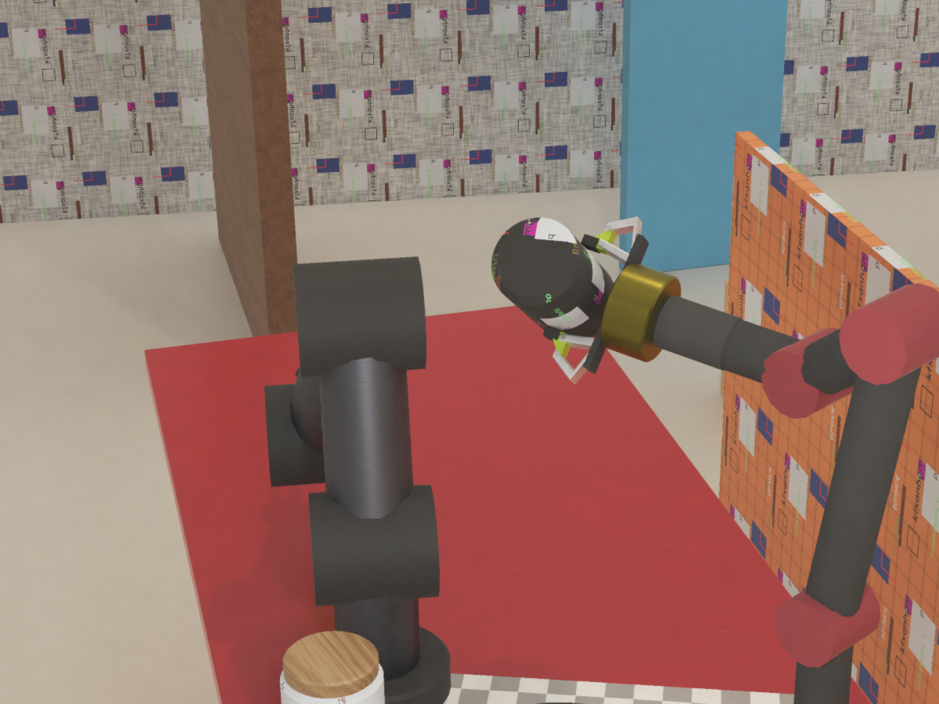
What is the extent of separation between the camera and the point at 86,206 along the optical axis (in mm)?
4479

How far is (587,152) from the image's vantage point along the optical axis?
456.4 centimetres

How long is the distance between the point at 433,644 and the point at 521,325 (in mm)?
778

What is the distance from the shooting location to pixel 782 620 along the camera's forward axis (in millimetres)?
1519

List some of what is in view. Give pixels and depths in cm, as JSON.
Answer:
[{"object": "jar", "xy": [332, 670], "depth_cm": 151.7}]

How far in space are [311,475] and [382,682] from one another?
30.1 cm

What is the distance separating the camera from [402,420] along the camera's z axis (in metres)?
1.61

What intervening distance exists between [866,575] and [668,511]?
514 millimetres

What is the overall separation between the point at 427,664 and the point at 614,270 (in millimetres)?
2531

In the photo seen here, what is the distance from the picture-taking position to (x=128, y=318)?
3.96m

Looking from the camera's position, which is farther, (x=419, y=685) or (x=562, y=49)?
(x=562, y=49)

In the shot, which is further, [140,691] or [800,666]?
[140,691]

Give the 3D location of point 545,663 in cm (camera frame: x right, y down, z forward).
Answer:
(7.1, 28.9, 174.4)

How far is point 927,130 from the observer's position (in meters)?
4.64

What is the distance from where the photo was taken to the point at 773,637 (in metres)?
1.77

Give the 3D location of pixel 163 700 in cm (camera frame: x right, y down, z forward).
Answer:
(-44.6, 50.7, 273.9)

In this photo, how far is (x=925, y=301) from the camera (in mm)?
1369

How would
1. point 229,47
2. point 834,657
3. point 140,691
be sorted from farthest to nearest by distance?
point 229,47
point 140,691
point 834,657
